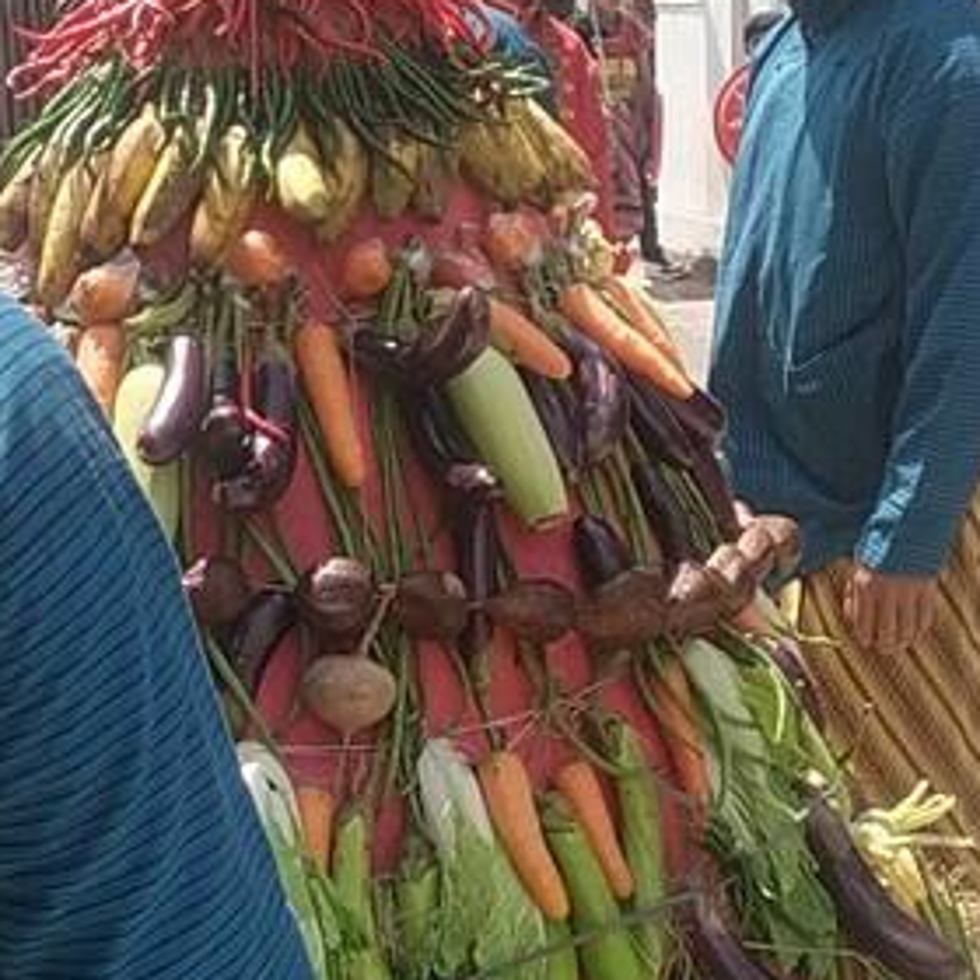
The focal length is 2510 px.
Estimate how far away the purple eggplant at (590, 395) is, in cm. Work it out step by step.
Edges: (591, 339), (596, 463)
True size ≈ 11.6 cm
Size in the image = √((596 - 591)² + (463 - 339)²) = 124 px
Distance = focal length × true size / size in the image = 2510 × 11.6 / 124 = 234.8 cm
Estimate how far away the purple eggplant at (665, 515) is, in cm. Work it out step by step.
Edges: (640, 457), (673, 573)
True size ≈ 11.4 cm
Size in the image = √((673 - 640)² + (573 - 457)²) = 121 px
Distance = focal length × true size / size in the image = 2510 × 11.4 / 121 = 236.5 cm
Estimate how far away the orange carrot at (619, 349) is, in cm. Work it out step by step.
Edges: (563, 292), (690, 396)
True size ≈ 16.0 cm
Size in the image = √((690 - 563)² + (396 - 292)²) = 164 px
Distance = focal length × true size / size in the image = 2510 × 16.0 / 164 = 244.9 cm
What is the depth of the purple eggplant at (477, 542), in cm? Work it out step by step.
Edges: (465, 476), (485, 613)
True size ≈ 12.4 cm
Size in the image = √((485 - 465)² + (613 - 476)²) = 138 px
Distance = focal length × true size / size in the image = 2510 × 12.4 / 138 = 225.5 cm
